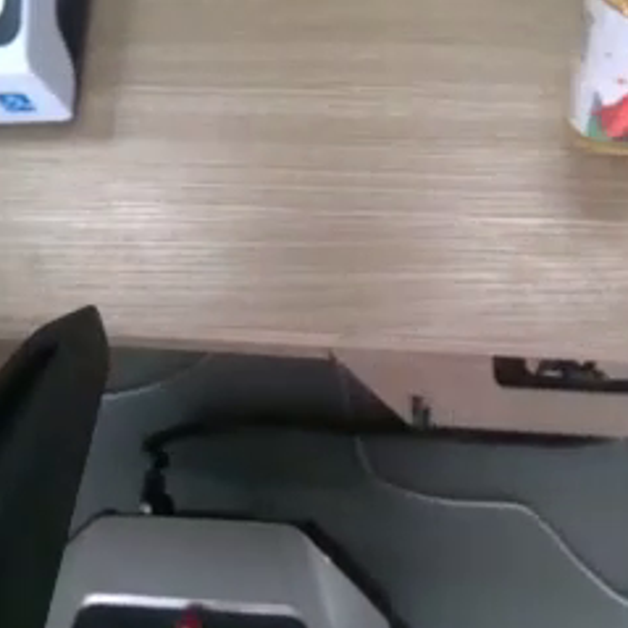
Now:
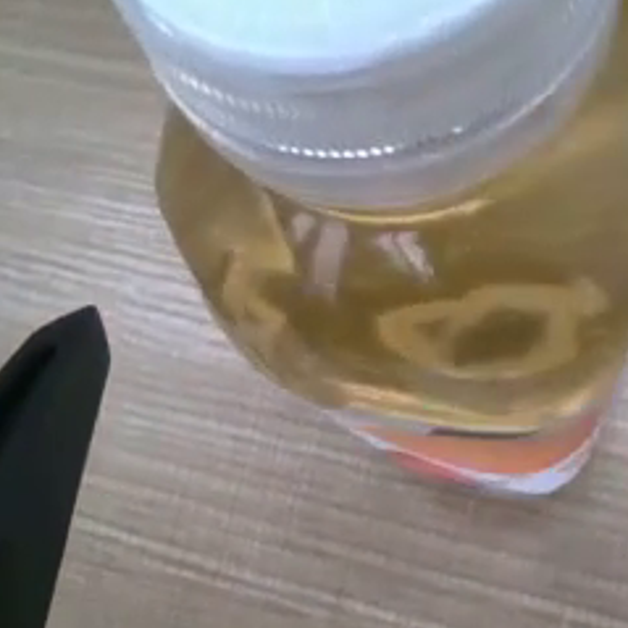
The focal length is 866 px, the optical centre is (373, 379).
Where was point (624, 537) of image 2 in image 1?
out of view
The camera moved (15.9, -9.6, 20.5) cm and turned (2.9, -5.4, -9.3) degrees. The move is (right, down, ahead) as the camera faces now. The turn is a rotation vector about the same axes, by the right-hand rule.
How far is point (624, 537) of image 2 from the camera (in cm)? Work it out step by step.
In image 1: out of view, so can't triangulate
Estimated depth ≈ 21.0 cm
